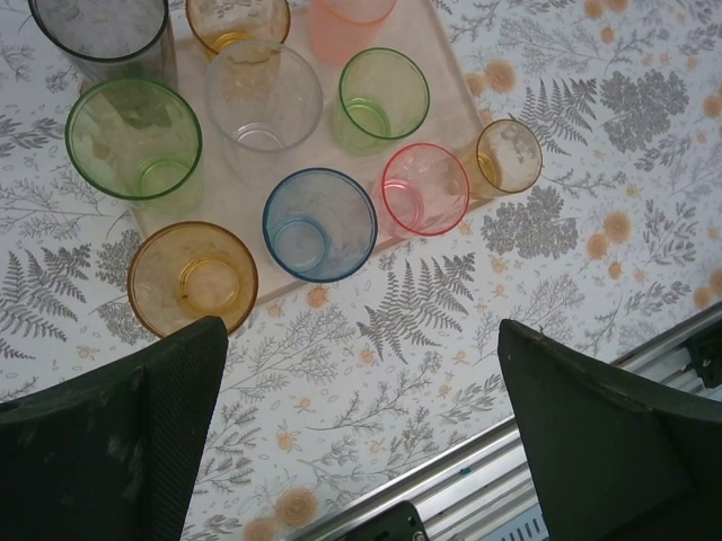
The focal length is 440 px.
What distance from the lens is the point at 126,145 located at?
0.363 m

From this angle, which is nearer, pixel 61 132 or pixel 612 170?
pixel 61 132

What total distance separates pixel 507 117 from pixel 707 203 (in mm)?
317

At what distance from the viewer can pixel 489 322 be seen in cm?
50.1

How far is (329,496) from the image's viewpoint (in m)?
0.447

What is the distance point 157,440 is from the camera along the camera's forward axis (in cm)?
10.0

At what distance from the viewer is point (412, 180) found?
46.2 centimetres

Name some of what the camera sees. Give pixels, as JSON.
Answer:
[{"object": "glasses", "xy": [318, 223]}]

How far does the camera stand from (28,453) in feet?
0.204

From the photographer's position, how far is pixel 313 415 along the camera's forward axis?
0.447 m

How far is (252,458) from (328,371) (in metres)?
0.112

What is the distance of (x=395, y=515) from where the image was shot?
0.453 m

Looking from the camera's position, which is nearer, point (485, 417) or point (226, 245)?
point (226, 245)

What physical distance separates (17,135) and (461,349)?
48.4cm

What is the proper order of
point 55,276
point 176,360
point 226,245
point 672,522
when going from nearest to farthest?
1. point 672,522
2. point 176,360
3. point 226,245
4. point 55,276

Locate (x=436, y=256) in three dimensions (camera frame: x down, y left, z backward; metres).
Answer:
(-0.017, -0.088, -0.490)

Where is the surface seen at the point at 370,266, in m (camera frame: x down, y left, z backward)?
(-0.005, -0.015, -0.471)

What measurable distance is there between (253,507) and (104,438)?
1.331ft
